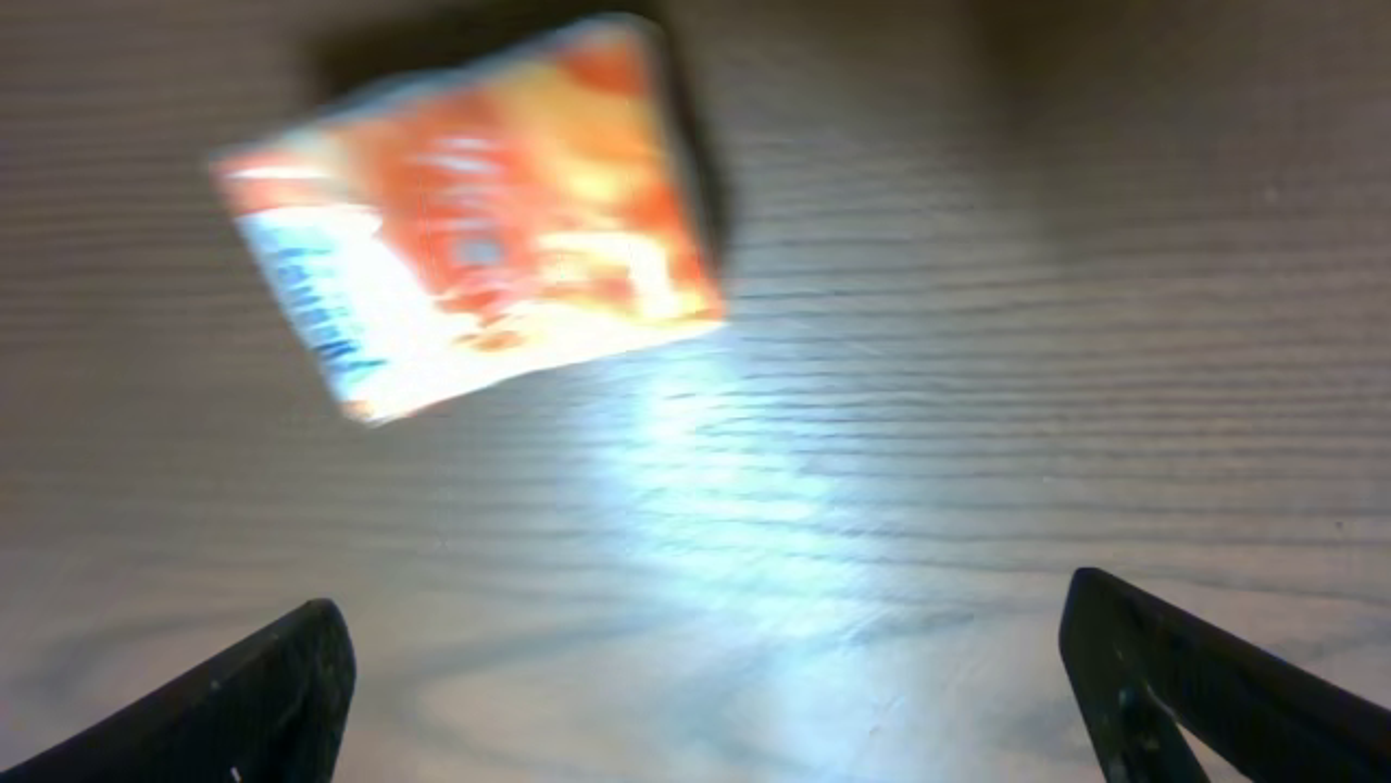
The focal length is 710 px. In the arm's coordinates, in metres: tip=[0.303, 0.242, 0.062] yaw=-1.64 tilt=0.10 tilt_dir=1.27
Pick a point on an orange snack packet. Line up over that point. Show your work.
Orange snack packet: pixel (466, 216)
Spot straight below the gripper: (723, 414)
Gap right in the picture ≈ -0.043 m
Gap up in the picture ≈ 0.049 m
Picture right, in the arm's axes = (cos(yaw), sin(yaw)) = (cos(-1.64), sin(-1.64)) = (-0.069, -0.998)
Picture up, in the arm's axes = (-sin(yaw), cos(yaw)) = (0.998, -0.069)
Move = gap right · picture right + gap up · picture up = -0.043 · (-0.069, -0.998) + 0.049 · (0.998, -0.069) = (0.052, 0.040) m
New position = tip + move = (0.303, 0.242) + (0.052, 0.040) = (0.355, 0.282) m
Distance to move = √(0.052² + 0.040²) = 0.066 m
Lined up before moving (within 0.02 m)? 0.066 ≥ 0.02, so no
